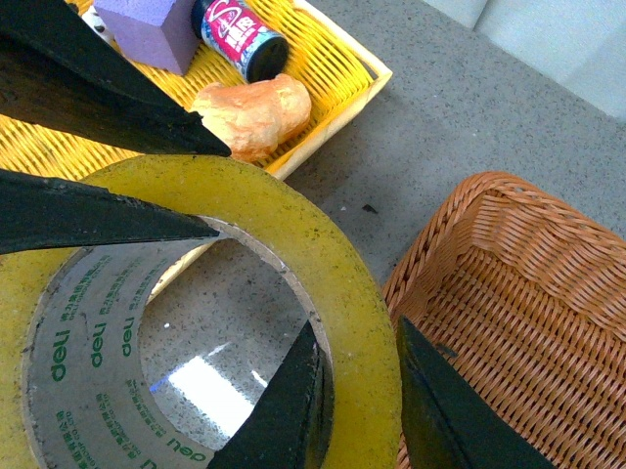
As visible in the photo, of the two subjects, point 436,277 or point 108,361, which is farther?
point 436,277

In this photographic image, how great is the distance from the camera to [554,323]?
287mm

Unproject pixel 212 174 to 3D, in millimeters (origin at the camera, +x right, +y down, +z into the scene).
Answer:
(-23, -15, 90)

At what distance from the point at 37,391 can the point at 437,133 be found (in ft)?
1.101

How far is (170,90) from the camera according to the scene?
1.158 ft

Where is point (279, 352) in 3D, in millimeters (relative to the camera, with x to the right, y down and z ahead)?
(-26, 85, 293)

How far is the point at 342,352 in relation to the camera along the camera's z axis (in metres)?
0.083

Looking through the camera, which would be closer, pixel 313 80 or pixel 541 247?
pixel 541 247

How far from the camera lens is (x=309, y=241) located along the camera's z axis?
0.087m

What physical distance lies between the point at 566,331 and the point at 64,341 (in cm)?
31.6

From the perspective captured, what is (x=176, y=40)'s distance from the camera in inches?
12.79

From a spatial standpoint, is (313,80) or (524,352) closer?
(524,352)

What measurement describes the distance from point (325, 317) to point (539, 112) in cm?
36.2

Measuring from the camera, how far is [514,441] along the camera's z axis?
0.203 feet

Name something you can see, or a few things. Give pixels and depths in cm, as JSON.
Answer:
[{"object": "tape", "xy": [293, 245], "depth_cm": 8.7}, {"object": "basket", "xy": [518, 323], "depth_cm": 28.9}]

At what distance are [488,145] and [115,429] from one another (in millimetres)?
341

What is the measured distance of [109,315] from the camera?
0.387 feet

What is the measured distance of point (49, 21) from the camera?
0.212ft
